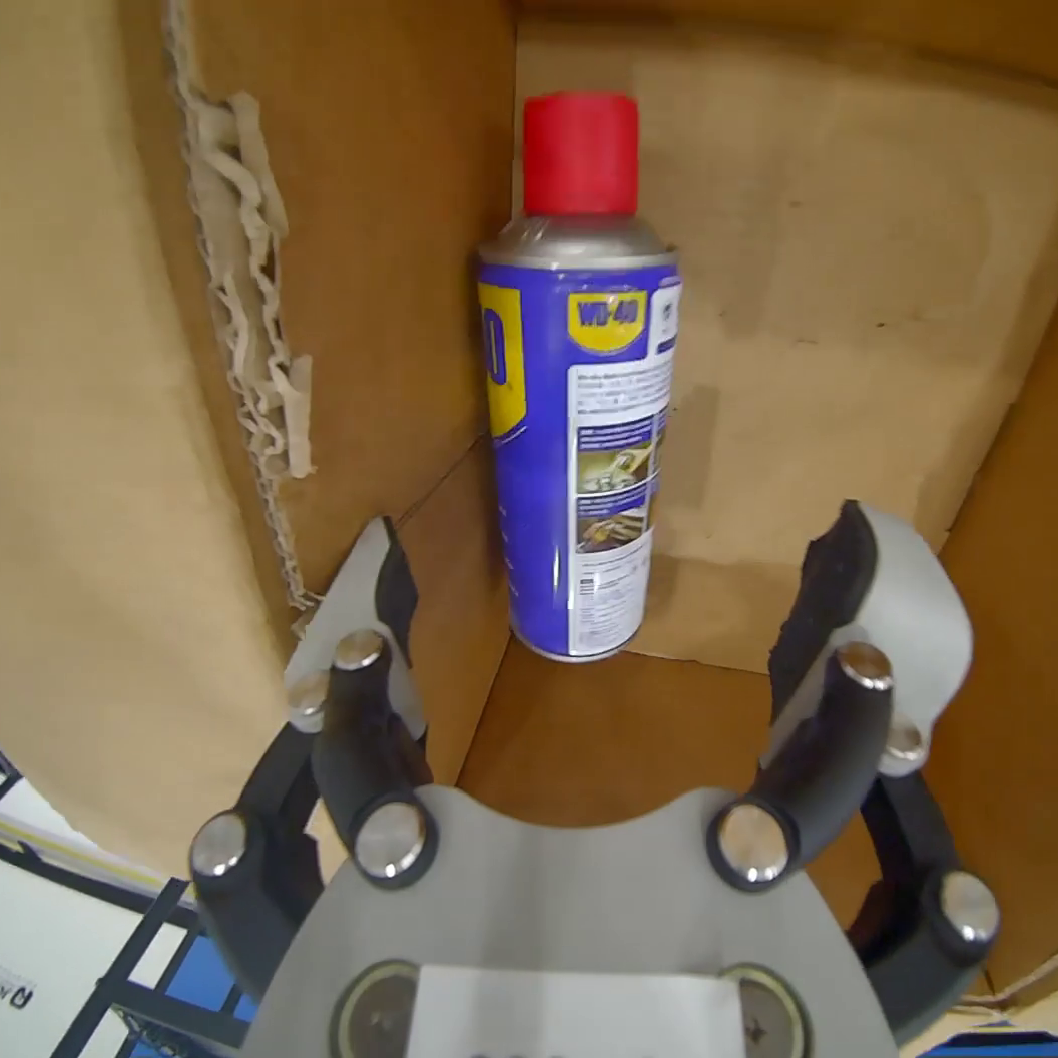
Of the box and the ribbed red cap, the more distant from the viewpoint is the box.
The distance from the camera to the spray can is 0.135m.
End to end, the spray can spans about 0.198m.
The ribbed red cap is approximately 0.034m in width.
